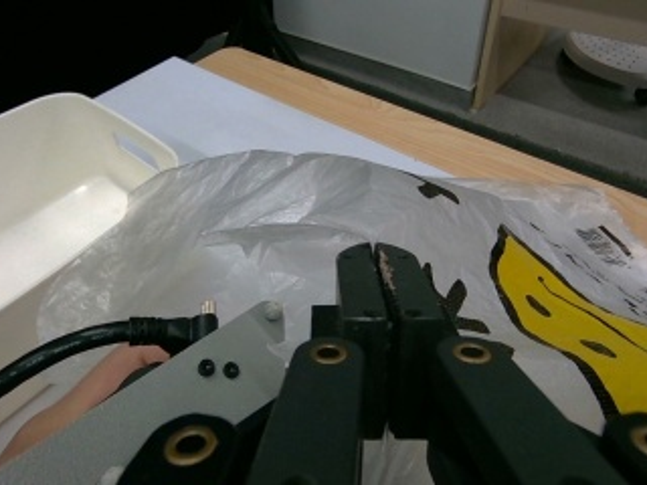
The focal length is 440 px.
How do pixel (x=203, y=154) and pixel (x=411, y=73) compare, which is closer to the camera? Pixel (x=203, y=154)
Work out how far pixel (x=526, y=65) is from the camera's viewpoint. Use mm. 1700mm
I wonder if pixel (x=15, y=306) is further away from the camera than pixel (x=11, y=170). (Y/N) N
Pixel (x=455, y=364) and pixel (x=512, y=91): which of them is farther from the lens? Pixel (x=512, y=91)
